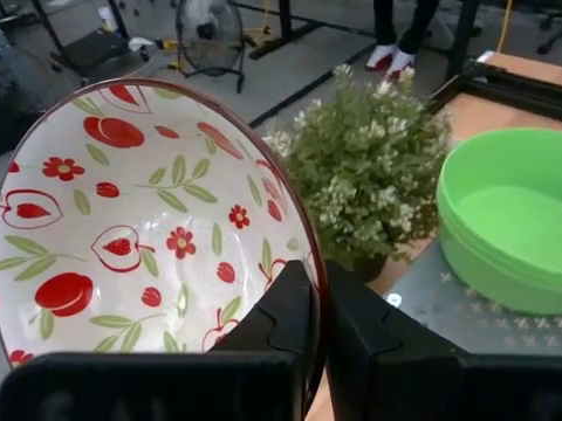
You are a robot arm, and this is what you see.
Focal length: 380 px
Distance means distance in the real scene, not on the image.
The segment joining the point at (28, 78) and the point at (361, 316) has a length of 343cm.
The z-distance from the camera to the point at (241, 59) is 262cm.
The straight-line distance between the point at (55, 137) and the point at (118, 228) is 4cm.
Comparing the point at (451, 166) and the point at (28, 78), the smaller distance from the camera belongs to the point at (451, 166).
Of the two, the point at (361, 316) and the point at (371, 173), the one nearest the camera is the point at (361, 316).
